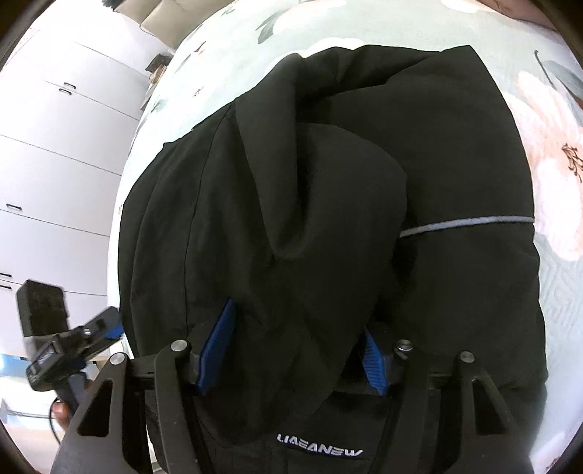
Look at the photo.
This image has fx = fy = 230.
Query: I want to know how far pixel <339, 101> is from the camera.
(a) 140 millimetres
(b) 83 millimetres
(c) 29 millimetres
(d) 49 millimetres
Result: (a)
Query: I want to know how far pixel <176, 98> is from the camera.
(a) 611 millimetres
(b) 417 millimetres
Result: (b)
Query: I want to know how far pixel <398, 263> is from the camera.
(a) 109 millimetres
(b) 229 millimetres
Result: (a)
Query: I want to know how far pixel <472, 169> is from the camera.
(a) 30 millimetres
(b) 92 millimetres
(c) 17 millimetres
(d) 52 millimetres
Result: (b)
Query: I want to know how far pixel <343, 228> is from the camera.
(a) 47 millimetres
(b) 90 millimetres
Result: (b)
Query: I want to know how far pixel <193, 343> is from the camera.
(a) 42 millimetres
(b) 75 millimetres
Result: (b)
